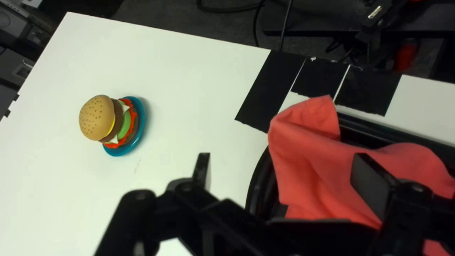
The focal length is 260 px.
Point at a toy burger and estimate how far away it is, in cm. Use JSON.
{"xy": [111, 116], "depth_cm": 36.4}
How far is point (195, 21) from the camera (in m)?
1.515
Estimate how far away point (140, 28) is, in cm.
48.6
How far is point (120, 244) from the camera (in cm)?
8.3
